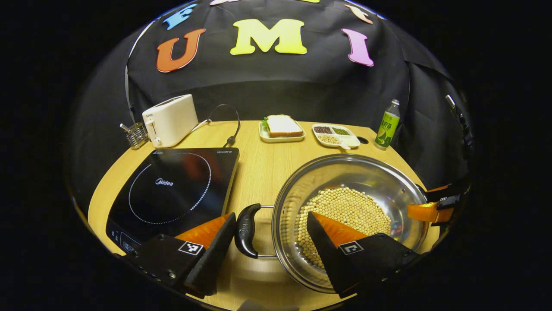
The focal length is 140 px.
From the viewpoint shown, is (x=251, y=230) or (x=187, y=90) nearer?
(x=251, y=230)

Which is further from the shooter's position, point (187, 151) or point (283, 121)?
point (283, 121)

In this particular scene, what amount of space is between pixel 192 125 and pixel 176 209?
0.465 metres

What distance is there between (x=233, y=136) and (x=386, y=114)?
53.8cm

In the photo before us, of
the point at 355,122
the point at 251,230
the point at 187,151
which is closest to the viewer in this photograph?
the point at 251,230

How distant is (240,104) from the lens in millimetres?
606

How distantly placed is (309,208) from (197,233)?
0.180m

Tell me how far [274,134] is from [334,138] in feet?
0.677

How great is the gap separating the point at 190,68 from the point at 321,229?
32.36 inches

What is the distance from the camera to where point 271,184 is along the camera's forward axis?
0.290 meters

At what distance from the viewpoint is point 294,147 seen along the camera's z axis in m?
0.411

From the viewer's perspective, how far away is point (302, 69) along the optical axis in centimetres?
51.2

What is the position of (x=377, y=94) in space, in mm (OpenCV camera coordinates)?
(568, -396, 528)

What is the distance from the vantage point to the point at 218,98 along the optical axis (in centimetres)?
57.7

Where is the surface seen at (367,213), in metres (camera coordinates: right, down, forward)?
(0.174, 0.118, 0.196)

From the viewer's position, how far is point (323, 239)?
0.308 feet

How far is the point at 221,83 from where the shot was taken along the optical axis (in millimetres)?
532

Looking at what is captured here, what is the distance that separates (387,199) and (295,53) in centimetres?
71.4

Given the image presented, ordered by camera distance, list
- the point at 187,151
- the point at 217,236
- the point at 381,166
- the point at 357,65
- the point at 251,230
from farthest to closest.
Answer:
the point at 357,65 → the point at 187,151 → the point at 381,166 → the point at 251,230 → the point at 217,236

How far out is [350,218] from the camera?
0.194 metres

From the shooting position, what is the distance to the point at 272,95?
592mm

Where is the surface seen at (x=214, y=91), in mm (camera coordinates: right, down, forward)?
(-290, -362, 552)
